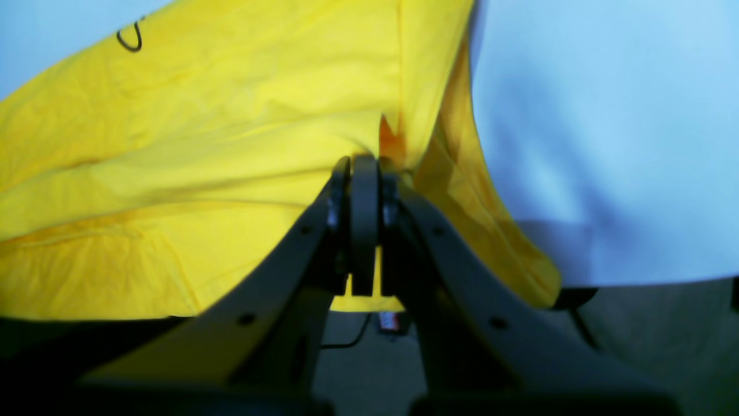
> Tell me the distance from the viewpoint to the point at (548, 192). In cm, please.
Looks like 16 centimeters.
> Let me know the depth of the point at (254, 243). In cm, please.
Close to 20 centimeters.
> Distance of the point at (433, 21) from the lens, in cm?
The point at (433, 21) sits about 16 centimeters away.
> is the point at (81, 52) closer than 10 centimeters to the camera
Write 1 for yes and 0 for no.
0
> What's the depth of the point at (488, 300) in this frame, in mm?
Approximately 63 millimeters.
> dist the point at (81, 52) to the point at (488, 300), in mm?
Around 320 millimeters, point to point.
